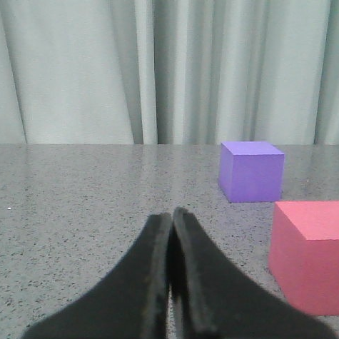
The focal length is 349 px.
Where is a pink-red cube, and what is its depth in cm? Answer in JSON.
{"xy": [330, 255], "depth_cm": 22.7}
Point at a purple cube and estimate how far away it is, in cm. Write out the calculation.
Location: (252, 170)
Edge pixels: (219, 172), (282, 172)
Size in pixels = 282 − 219 = 63 px
Physical size ≈ 7.9 cm
Depth = focal length × physical size / size in pixels = 349 × 7.9 / 63 = 43.8 cm
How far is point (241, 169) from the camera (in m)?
0.405
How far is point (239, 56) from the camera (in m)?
0.638
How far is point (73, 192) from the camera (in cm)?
43.8
